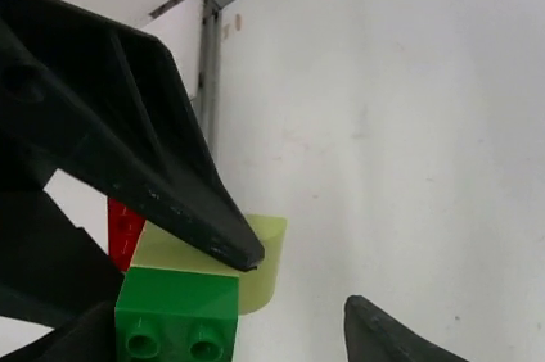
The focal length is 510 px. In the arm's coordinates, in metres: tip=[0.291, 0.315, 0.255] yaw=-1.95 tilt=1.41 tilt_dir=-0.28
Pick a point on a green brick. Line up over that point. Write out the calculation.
Green brick: pixel (176, 317)
Where the gripper would land: (234, 309)
Gap right in the image ≈ -0.003 m
Gap up in the image ≈ -0.009 m
Image right, in the arm's axes = (cos(yaw), sin(yaw)) = (cos(-1.95), sin(-1.95)) = (-0.370, -0.929)
Image up, in the arm's axes = (-sin(yaw), cos(yaw)) = (0.929, -0.370)
Move = gap right × image right + gap up × image up = -0.003 × (-0.370, -0.929) + (-0.009) × (0.929, -0.370) = (-0.007, 0.006) m
Goal = tip + move = (0.291, 0.315) + (-0.007, 0.006) = (0.284, 0.321) m
Distance to move = √((-0.007)² + 0.006²) = 0.009 m
Lined up before the move (within 0.02 m)? 0.009 < 0.02, so yes
